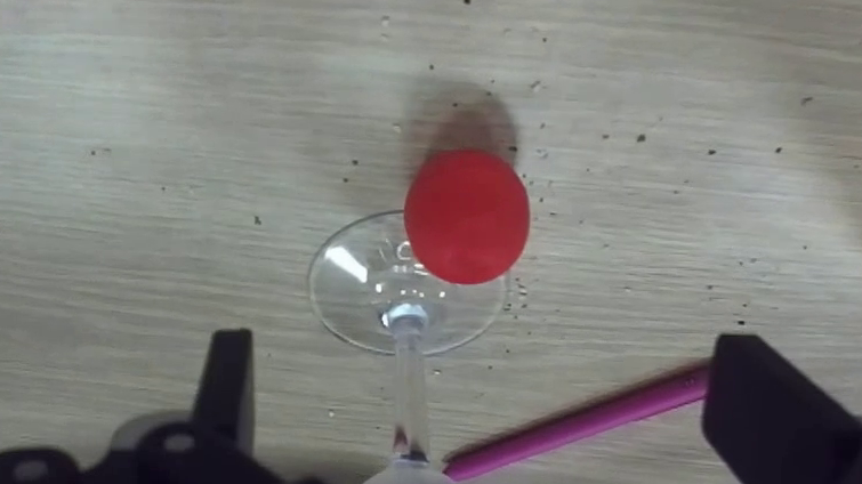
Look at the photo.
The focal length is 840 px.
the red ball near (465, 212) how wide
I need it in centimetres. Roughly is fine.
4 cm
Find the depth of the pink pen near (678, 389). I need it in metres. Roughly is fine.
0.35 m
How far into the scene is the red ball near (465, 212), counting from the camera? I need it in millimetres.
262 mm
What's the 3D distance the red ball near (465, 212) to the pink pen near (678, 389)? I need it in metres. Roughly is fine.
0.15 m
